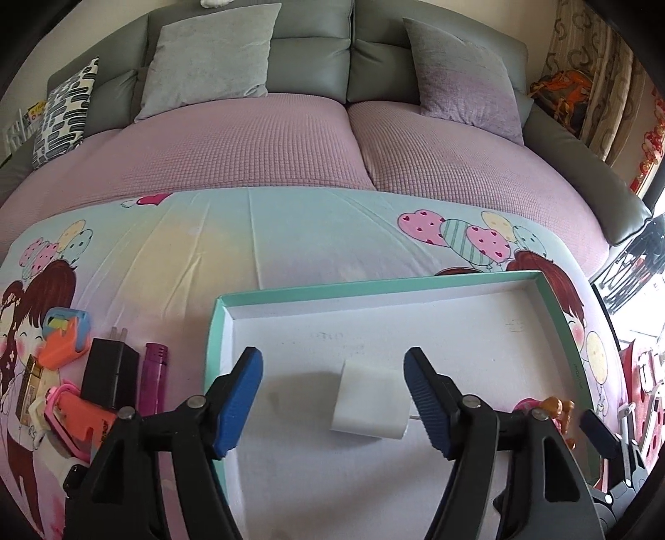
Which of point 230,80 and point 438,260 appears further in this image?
point 230,80

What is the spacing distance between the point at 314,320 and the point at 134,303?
0.517ft

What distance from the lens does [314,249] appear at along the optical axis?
218 millimetres

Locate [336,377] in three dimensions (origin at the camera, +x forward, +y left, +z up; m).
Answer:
(0.158, -0.004, -0.059)

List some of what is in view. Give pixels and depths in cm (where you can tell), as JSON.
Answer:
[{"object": "pink-covered sofa", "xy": [333, 137], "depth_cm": 39.4}, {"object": "purple lighter", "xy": [154, 374], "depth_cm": 13.9}, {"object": "black charger", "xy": [110, 370]}, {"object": "white plug charger", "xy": [370, 401], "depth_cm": 12.6}]

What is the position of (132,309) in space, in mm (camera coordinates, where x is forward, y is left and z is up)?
(168, 169, -20)

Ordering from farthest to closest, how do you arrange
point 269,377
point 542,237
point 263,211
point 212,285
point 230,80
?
point 230,80 → point 542,237 → point 263,211 → point 212,285 → point 269,377

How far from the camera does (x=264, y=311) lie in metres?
0.171

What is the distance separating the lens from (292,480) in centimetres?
11.8

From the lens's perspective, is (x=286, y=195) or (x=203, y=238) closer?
(x=203, y=238)

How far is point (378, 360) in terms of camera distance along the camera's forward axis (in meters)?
0.166

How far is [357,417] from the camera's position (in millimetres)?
121

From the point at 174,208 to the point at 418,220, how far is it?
274 millimetres

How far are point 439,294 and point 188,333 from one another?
0.194m

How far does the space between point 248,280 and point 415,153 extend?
353 mm

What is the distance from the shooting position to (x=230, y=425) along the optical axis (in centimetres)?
7.4

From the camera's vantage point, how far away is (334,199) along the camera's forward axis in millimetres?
267

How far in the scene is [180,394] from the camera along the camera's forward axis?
0.466ft
